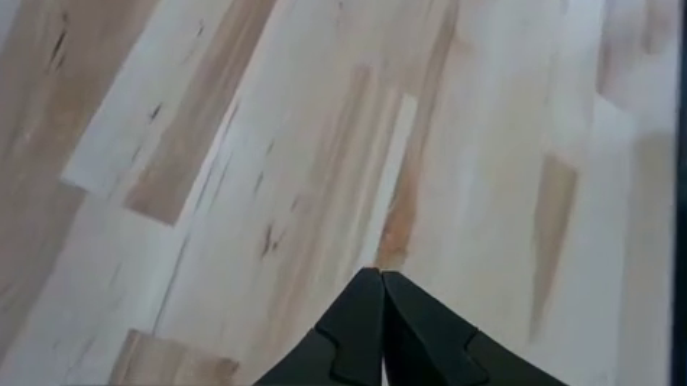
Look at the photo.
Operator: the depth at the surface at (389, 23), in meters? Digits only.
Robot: 0.259
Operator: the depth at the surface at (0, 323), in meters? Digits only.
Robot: 0.148
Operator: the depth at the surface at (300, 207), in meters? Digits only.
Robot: 0.208
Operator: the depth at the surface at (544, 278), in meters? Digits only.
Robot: 0.268
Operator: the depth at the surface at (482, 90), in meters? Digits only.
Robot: 0.281
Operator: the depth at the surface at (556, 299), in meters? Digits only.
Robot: 0.269
